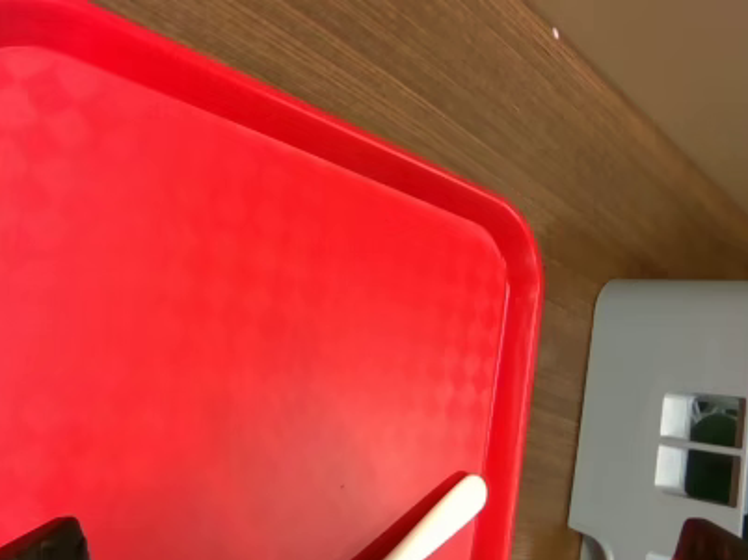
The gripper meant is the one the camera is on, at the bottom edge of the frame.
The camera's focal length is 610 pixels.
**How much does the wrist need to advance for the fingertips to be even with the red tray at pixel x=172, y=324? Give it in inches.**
~5.4 inches

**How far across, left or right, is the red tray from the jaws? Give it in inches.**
left by 3.2 inches

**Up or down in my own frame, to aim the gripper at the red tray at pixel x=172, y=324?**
down

